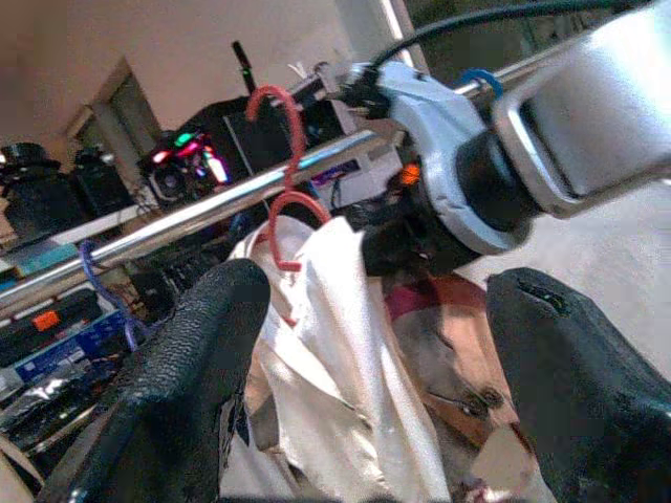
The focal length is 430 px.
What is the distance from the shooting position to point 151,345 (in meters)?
0.064

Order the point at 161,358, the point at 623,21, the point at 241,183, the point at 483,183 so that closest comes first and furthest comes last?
the point at 161,358 < the point at 623,21 < the point at 483,183 < the point at 241,183

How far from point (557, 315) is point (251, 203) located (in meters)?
0.364

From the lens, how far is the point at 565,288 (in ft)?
0.260

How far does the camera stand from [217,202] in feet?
1.298

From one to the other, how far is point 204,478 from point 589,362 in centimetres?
6.2

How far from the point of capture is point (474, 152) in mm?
188

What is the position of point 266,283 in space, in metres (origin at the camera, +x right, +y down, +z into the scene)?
(-0.018, 0.008, 0.106)

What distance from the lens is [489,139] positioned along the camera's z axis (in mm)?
180

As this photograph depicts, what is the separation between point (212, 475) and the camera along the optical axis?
0.226 ft

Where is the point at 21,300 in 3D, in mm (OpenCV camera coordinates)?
(-287, 43, 386)

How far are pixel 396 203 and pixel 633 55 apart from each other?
114 millimetres

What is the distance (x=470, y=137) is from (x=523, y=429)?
0.158 m

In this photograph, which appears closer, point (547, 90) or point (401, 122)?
point (547, 90)

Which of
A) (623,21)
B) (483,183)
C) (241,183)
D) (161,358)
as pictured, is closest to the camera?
(161,358)

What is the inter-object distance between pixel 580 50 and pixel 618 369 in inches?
5.02

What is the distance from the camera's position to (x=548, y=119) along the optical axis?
0.156m

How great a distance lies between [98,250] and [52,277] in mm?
47

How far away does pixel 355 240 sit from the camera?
24.3cm

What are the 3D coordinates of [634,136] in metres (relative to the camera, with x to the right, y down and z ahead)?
(0.098, -0.038, 0.139)

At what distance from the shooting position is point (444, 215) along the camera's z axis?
0.642 ft

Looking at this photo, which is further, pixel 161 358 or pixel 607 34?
pixel 607 34

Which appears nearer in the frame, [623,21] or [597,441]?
[597,441]
